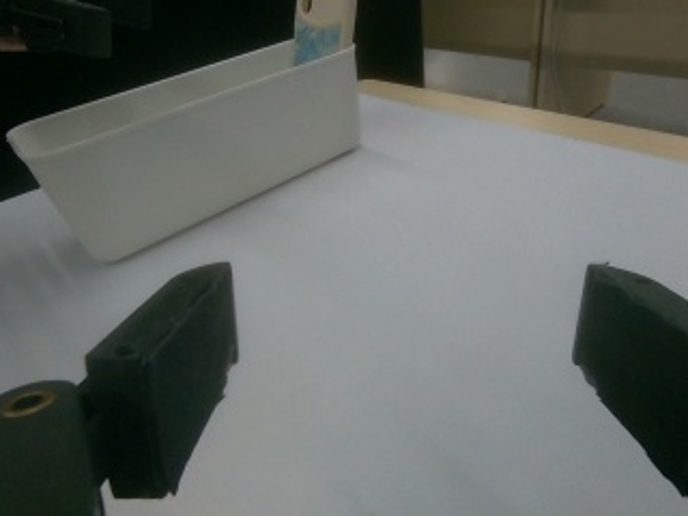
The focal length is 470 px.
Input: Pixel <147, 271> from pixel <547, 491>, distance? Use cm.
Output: 29.2 cm.
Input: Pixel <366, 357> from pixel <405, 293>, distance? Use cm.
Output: 5.4 cm.
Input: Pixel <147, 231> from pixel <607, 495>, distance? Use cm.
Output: 33.2 cm.
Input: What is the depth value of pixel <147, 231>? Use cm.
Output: 36.2 cm.
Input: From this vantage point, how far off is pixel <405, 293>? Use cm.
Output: 28.5 cm.
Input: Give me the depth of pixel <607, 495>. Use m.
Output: 0.175 m.
